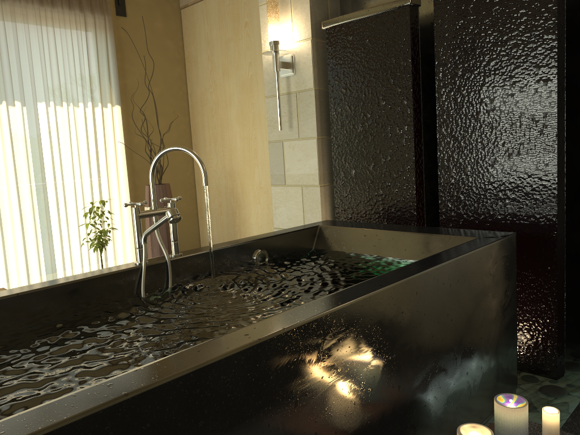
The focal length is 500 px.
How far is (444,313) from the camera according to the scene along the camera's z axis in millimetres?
1723

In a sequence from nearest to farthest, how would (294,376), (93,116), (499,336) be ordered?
(294,376), (499,336), (93,116)

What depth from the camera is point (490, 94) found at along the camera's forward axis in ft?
7.99

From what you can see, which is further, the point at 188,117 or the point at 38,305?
the point at 188,117

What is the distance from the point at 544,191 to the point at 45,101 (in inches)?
134

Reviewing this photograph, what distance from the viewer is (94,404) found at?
0.86 m

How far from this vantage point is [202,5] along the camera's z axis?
14.3ft

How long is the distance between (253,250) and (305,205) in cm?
104

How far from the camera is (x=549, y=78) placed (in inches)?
88.4

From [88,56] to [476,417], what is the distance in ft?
12.1

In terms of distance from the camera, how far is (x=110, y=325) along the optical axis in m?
1.63

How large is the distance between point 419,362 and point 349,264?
0.71m

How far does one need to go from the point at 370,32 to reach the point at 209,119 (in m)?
2.04

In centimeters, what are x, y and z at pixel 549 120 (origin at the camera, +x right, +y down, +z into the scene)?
(117, -40, 227)

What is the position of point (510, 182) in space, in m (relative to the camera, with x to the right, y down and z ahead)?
(1.06, -0.13, 2.42)

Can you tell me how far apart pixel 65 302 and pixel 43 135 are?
2.43 metres

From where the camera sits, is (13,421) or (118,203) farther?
(118,203)

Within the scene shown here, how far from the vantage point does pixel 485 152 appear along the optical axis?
249cm

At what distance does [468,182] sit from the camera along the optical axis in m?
2.57

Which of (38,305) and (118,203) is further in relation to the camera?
(118,203)

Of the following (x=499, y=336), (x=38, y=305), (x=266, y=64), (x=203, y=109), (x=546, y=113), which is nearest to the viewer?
(x=38, y=305)

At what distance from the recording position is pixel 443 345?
1.73 m

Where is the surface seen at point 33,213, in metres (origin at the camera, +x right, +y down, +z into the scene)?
(-1.90, 0.03, 3.73)
